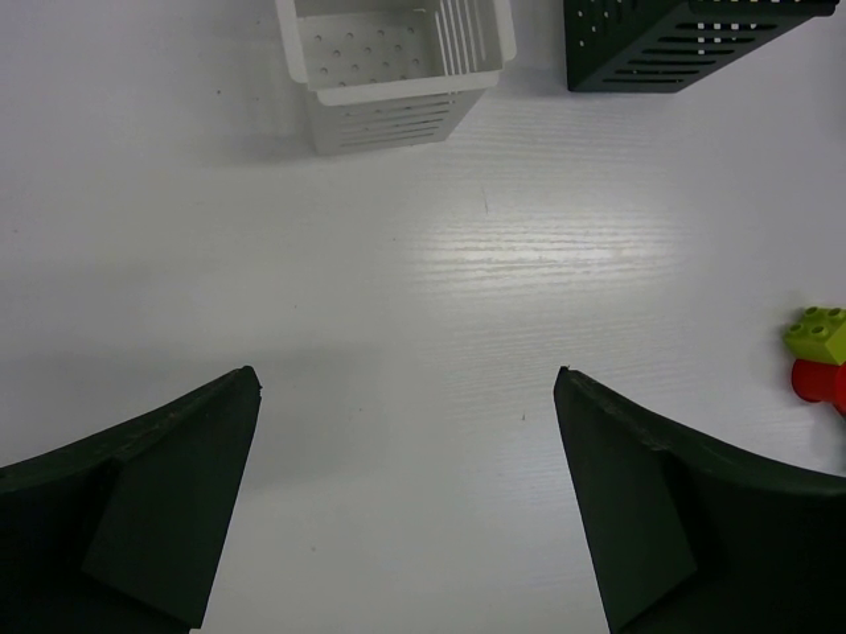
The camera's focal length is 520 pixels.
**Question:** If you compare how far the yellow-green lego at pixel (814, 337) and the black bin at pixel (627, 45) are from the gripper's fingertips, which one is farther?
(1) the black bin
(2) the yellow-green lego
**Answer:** 2

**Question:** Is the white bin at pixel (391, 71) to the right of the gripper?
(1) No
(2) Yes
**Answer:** 1

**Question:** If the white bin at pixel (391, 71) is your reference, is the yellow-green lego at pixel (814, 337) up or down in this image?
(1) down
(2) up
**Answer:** 1

